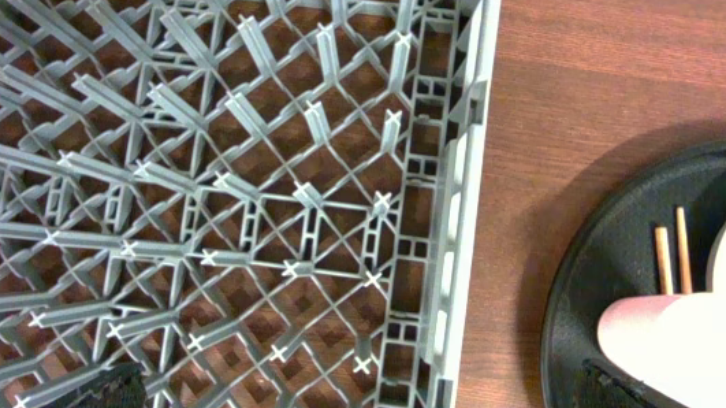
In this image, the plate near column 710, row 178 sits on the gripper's right.
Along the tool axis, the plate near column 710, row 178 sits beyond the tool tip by 0.28 m.
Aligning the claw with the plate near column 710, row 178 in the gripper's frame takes 0.29 m to the right and 0.05 m down.
